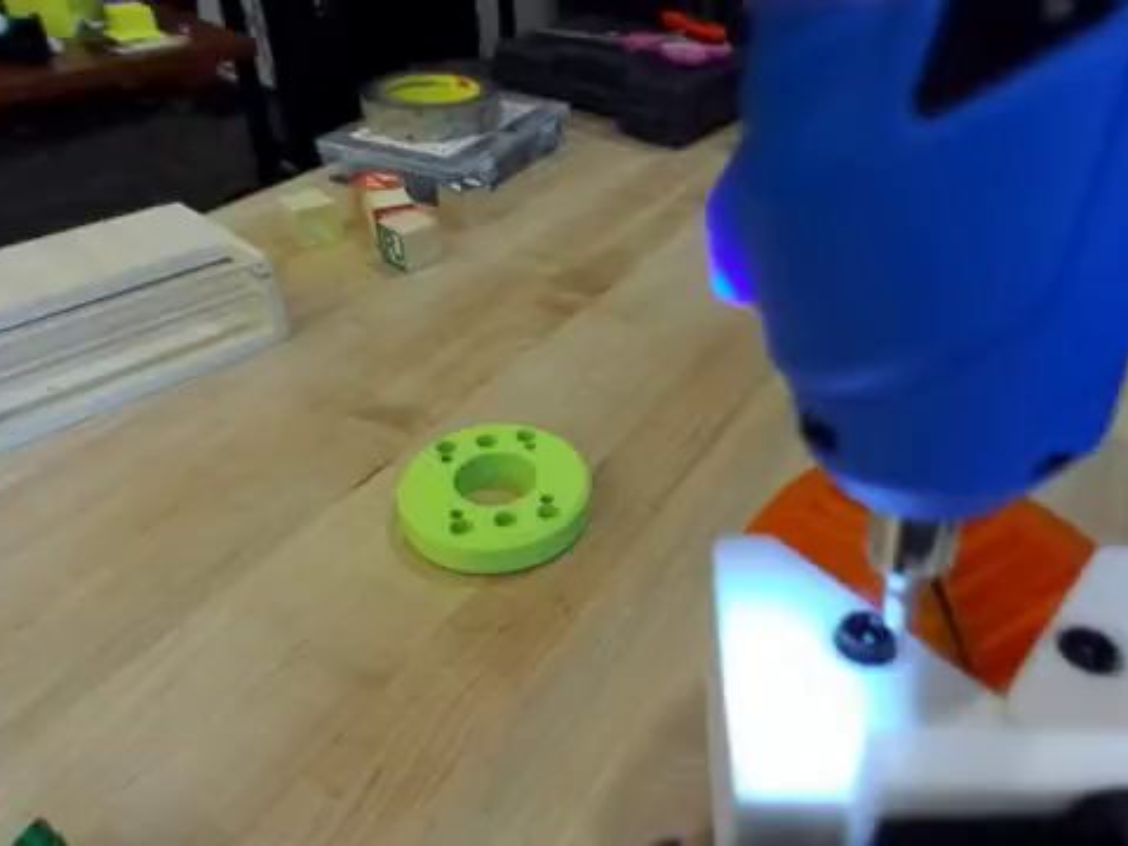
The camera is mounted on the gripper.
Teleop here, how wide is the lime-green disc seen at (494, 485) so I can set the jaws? 8.5 cm
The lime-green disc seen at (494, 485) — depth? 41.6 cm
